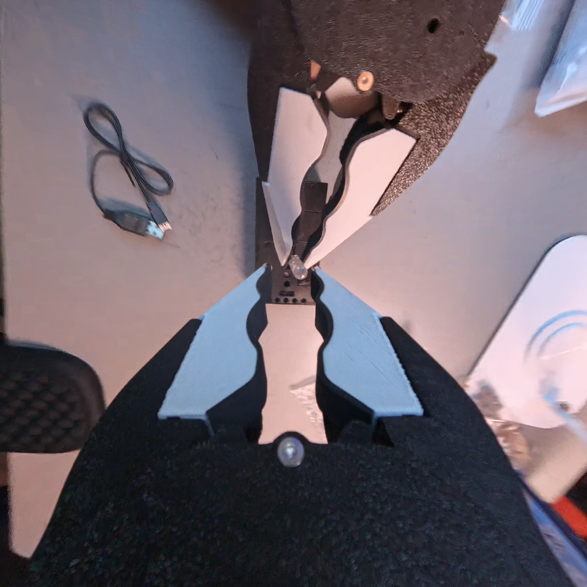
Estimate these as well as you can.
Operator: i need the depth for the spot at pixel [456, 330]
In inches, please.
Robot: 10.8 inches
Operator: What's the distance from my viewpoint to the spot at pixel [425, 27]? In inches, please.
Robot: 3.3 inches
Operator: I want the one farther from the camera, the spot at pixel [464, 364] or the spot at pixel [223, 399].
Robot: the spot at pixel [464, 364]
